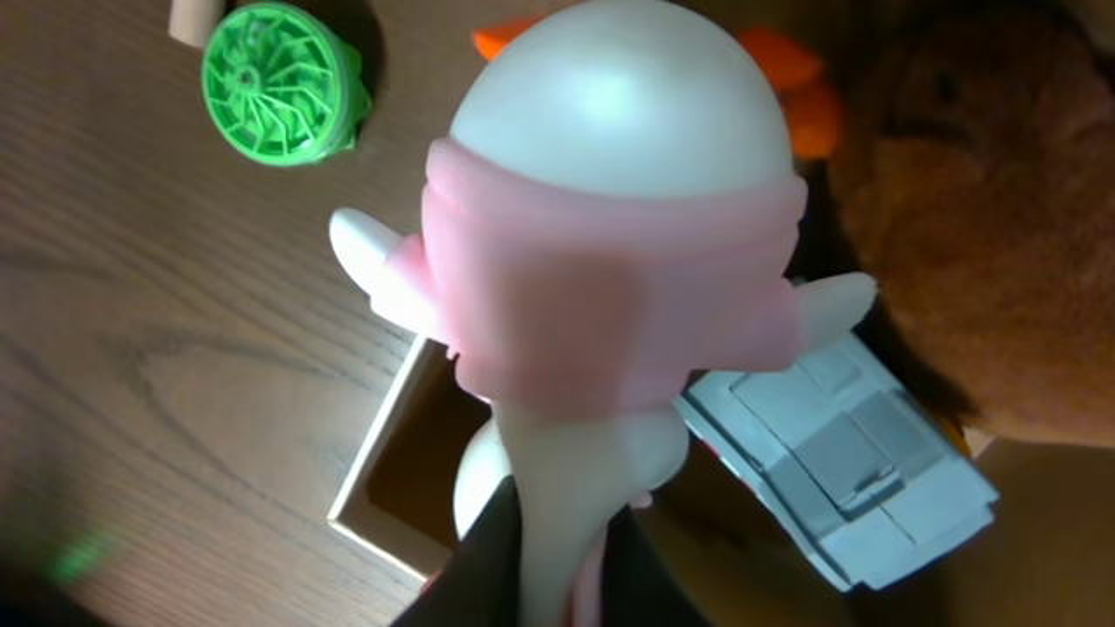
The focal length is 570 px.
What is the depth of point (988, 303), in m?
0.13
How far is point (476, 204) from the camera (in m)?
0.08
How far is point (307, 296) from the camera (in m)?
0.23
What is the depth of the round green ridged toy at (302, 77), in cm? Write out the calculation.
Physical span: about 5.3 cm
Endpoints: (205, 102), (359, 64)
Span in the image = sqrt((359 - 205)^2 + (102 - 64)^2) = 159 px
Depth = focal length * physical span / span in the image = 570 * 5.3 / 159 = 19.0 cm
